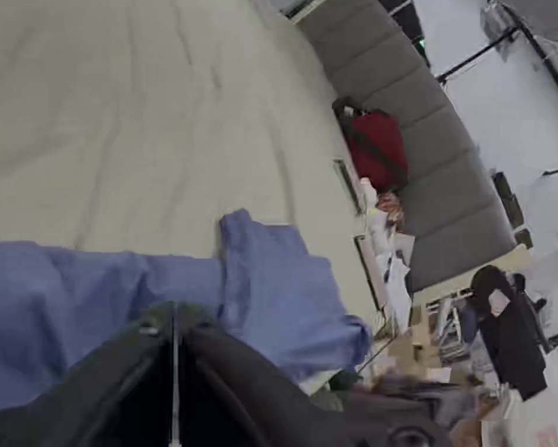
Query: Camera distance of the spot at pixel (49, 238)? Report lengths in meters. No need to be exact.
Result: Somewhere near 0.17 m.
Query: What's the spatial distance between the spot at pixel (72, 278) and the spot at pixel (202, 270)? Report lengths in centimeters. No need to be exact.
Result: 12 cm or so.
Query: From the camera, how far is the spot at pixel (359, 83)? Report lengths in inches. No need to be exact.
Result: Around 43 in.
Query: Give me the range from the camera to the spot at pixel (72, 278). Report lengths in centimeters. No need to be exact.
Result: Maybe 17 cm.
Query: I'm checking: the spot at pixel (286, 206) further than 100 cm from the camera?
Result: no
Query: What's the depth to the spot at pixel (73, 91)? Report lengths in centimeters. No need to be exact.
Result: Around 22 cm.
